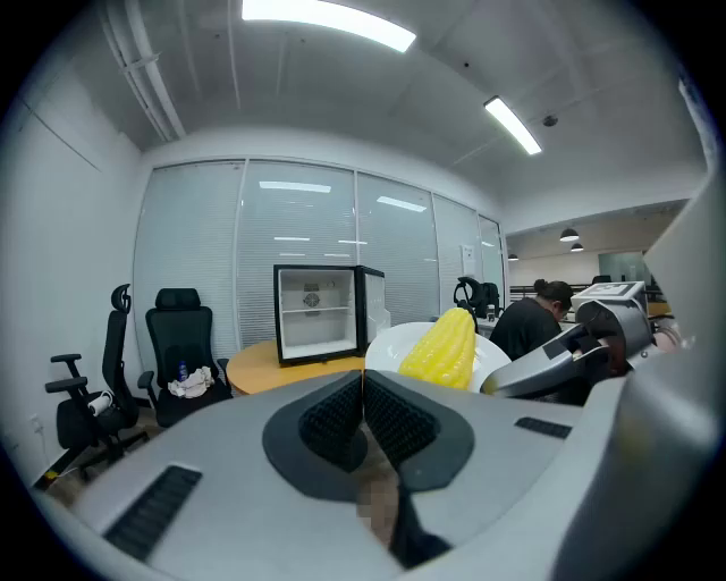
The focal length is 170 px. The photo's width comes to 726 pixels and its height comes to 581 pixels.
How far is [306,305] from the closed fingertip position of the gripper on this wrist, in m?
0.906

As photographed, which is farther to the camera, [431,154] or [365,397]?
[431,154]

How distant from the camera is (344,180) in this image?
5.207ft

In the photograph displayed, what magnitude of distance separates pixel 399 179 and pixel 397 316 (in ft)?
5.284

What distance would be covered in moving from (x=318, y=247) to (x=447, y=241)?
67.05 inches

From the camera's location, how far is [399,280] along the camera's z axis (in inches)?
70.90

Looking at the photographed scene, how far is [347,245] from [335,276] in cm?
72.5

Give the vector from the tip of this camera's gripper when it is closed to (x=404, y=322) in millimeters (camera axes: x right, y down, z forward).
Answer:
(438, 324, 1693)

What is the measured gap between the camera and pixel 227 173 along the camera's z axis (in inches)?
44.62

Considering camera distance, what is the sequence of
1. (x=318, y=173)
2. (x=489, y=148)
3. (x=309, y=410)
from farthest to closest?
(x=489, y=148) > (x=318, y=173) > (x=309, y=410)

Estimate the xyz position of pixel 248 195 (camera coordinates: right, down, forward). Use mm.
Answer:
(-996, -807, 1224)

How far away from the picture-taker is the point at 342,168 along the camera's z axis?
1568 mm

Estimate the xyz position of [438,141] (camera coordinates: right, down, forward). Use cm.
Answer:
(124.0, -242.8, 217.2)

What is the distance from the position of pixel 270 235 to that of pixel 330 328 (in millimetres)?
949

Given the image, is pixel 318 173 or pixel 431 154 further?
pixel 431 154

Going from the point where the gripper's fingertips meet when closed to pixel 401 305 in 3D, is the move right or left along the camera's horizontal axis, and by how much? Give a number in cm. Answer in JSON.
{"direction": "right", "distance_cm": 39.5}

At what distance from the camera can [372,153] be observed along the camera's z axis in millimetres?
1731

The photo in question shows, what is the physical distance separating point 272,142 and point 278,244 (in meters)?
1.116

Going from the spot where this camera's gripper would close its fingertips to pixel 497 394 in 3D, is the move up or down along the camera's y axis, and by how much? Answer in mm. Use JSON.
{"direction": "down", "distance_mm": 26}

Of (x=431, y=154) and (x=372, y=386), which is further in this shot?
(x=431, y=154)

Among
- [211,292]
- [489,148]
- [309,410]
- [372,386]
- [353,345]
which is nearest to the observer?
[309,410]

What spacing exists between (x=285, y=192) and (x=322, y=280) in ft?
3.316

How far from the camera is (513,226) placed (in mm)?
2727

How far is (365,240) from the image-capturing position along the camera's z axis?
165.5cm

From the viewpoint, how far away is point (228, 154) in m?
1.108

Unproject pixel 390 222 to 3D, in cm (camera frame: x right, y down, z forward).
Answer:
(30.0, -71.0, 178.2)

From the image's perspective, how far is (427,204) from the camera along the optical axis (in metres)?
2.020
